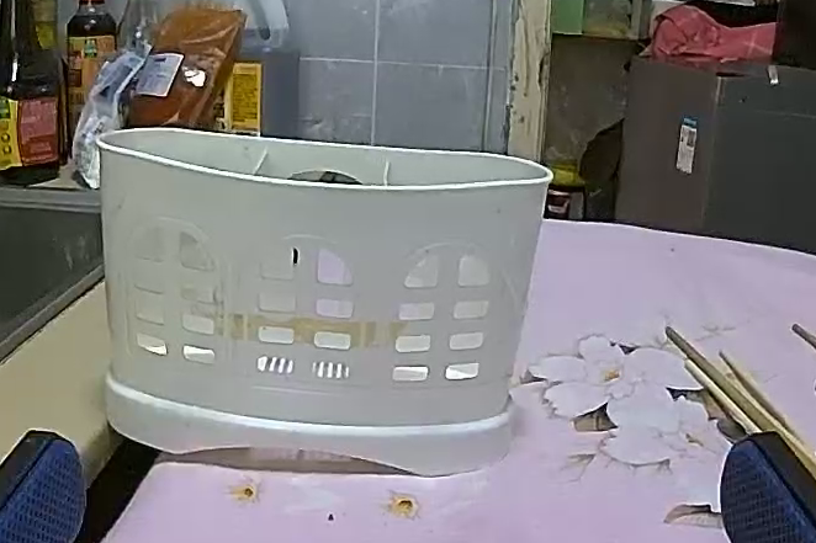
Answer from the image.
Q: At which pixel can you see the white slotted utensil holder, and how far away, in cm?
A: column 318, row 312, 29.0 centimeters
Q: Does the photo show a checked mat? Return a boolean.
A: false
